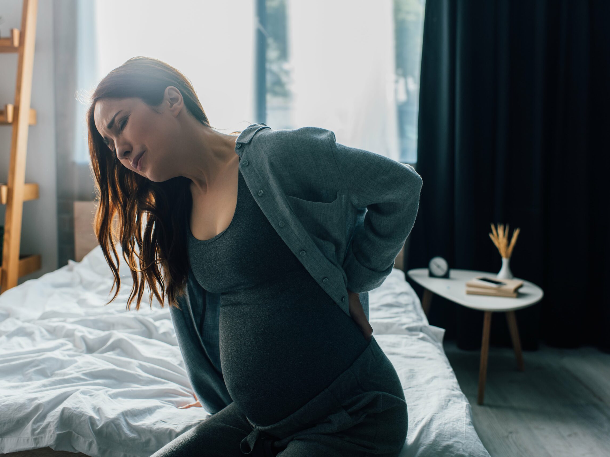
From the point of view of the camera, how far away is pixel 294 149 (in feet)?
2.59

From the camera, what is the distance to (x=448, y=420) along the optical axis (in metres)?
1.00

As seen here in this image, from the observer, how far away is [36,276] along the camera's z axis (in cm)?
279

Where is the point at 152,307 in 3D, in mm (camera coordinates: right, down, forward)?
(-577, 301, 1772)

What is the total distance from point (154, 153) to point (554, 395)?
1925 millimetres

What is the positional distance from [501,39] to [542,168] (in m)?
0.67

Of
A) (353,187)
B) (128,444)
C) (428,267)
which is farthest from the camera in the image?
(428,267)

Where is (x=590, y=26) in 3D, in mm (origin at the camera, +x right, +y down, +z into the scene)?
(1401, -993, 2324)

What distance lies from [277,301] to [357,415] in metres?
0.23

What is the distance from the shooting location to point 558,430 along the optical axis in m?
1.71

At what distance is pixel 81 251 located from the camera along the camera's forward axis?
8.68 feet

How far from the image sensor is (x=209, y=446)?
805mm

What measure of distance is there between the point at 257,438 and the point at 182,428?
258 mm

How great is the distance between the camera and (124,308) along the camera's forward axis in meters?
1.74

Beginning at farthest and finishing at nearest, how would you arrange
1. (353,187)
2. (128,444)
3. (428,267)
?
1. (428,267)
2. (128,444)
3. (353,187)

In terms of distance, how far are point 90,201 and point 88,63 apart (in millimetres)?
772

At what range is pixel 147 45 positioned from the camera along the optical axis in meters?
2.62

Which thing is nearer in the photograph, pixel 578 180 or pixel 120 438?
pixel 120 438

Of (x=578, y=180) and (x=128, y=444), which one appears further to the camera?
(x=578, y=180)

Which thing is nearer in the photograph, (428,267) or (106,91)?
(106,91)

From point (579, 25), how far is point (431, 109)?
30.4 inches

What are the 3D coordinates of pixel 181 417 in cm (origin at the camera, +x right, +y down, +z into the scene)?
(-28, 42, 104)

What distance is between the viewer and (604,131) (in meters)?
2.37
